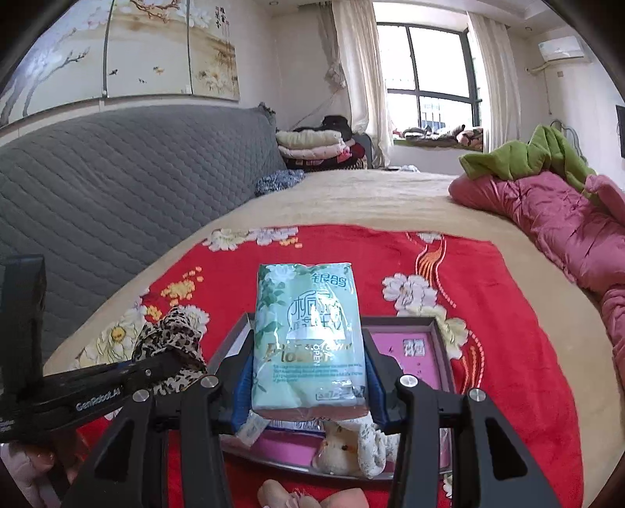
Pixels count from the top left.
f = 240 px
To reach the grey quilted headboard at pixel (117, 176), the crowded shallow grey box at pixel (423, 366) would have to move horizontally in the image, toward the left.
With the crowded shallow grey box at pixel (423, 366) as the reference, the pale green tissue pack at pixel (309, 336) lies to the left in the picture.
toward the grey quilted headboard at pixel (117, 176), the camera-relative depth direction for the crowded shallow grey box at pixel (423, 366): farther
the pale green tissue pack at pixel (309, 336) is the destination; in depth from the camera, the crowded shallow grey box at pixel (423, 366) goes closer
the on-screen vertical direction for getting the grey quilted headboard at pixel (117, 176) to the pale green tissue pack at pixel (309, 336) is down
